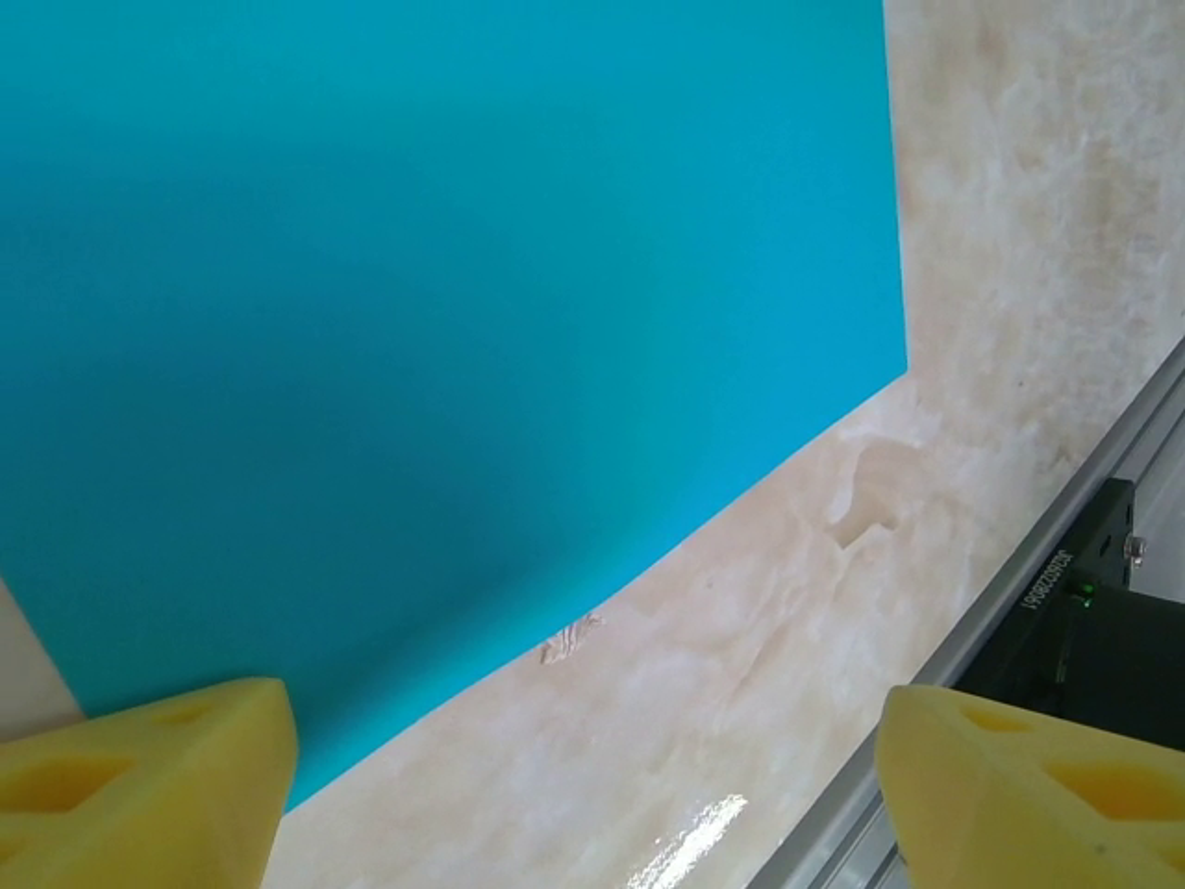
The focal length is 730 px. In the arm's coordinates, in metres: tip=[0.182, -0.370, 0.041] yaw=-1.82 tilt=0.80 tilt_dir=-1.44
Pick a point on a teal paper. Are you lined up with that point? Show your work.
Teal paper: at (410, 310)
Going straight down, the gripper lands at: (464, 646)
Error right in the image ≈ -0.007 m
Error up in the image ≈ 0.051 m
Image right, in the arm's axes = (cos(yaw), sin(yaw)) = (cos(-1.82), sin(-1.82)) = (-0.247, -0.969)
Image up, in the arm's axes = (-sin(yaw), cos(yaw)) = (0.969, -0.247)
Move = error right * image right + error up * image up = -0.007 * (-0.247, -0.969) + 0.051 * (0.969, -0.247) = (0.051, -0.006) m
New position = tip + move = (0.182, -0.370) + (0.051, -0.006) = (0.233, -0.376) m
Distance to move = sqrt(0.051^2 + (-0.006)^2) = 0.051 m
Lined up (within 0.02 m)? 0.051 >= 0.02, so no
